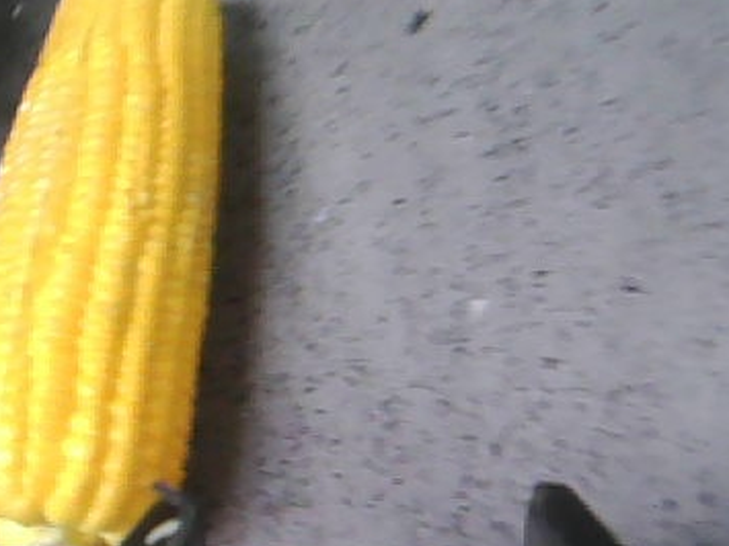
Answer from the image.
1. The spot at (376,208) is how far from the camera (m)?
0.256 m
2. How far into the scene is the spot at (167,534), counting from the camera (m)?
0.101 m
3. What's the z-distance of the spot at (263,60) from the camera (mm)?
283 mm
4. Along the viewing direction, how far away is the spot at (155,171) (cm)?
22.3 cm
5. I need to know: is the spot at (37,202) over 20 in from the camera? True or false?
false
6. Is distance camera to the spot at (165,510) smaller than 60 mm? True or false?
false
